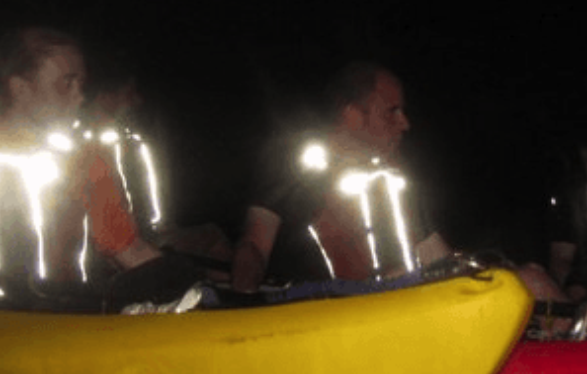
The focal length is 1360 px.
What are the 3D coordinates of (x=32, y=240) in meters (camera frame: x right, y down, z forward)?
(-0.98, 0.20, 5.29)

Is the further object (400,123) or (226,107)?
(226,107)

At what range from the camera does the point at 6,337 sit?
4899mm

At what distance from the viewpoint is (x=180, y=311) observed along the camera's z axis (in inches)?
180

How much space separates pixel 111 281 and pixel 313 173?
88 cm

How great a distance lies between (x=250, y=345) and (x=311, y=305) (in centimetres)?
22

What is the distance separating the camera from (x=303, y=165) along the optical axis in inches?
212

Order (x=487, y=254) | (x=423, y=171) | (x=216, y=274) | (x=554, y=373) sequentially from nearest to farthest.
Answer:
(x=487, y=254), (x=554, y=373), (x=216, y=274), (x=423, y=171)

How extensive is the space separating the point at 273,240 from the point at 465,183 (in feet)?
56.9

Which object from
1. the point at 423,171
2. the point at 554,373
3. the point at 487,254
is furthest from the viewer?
the point at 423,171

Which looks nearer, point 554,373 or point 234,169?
point 554,373

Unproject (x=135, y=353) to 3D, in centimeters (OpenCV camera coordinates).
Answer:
(-50, 53, 448)

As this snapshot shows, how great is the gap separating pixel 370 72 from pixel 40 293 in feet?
4.95

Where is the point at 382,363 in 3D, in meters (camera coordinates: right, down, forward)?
(0.27, 0.53, 4.09)

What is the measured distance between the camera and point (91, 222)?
17.6 ft

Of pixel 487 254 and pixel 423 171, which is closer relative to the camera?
pixel 487 254

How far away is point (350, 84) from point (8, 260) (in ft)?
4.81

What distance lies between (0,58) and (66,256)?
801 millimetres

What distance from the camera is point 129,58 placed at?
81.9 feet

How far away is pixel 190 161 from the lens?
2355 centimetres

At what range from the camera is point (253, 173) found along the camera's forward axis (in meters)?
23.2

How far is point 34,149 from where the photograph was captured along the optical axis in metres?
5.16

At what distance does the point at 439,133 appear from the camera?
23.1 meters
